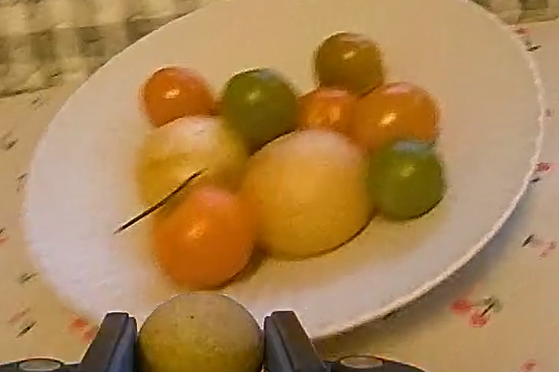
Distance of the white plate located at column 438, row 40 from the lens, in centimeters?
32.0 cm

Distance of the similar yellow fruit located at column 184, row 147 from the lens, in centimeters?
29.8 cm

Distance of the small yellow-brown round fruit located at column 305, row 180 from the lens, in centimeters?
26.8 cm

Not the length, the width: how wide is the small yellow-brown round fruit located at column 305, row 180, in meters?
0.042 m

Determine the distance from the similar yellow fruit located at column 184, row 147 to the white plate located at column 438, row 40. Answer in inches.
4.7 in

